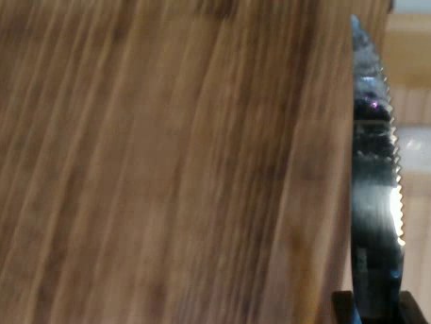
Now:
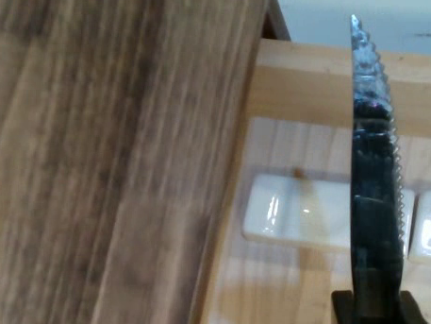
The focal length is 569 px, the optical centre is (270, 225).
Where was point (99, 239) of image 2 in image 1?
[282, 149]
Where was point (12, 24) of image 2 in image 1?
[206, 10]
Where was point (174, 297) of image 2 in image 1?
[341, 184]
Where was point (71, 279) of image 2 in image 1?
[263, 178]
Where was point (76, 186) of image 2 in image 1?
[263, 115]
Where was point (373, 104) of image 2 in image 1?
moved
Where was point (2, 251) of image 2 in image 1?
[209, 163]
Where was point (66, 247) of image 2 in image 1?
[258, 157]
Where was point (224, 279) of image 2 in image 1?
hidden
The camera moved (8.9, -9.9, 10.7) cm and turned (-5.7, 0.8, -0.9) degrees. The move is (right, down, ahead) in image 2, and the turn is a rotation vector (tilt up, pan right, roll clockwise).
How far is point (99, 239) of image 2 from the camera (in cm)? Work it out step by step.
In image 1: (282, 149)
Lens distortion: small
Corrected for the turn = (282, 149) rotated by (5.7, -0.8, 0.9) degrees = (276, 91)
Parallax in x = 276 - 99 = 177 px
Pixels from centre = 276 - 270 = 6 px
Depth = (focal length × move right - pixels from centre × move ahead) / parallax = (569 × 8.9 - 6 × 10.7) / 177 = (5064.1 - 64.2) / 177 = 4999.9 / 177 = 28.2 cm
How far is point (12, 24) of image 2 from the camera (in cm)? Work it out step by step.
In image 1: (206, 10)
Lens distortion: small
Corrected for the turn = (206, 10) rotated by (5.7, -0.8, 0.9) degrees = (199, -59)
Parallax in x = 199 - 12 = 187 px
Pixels from centre = 199 - 270 = -71 px
Depth = (focal length × move right - pixels from centre × move ahead) / parallax = (569 × 8.9 - (-71) × 10.7) / 187 = (5064.1 - (-759.7)) / 187 = 5823.8 / 187 = 31.1 cm
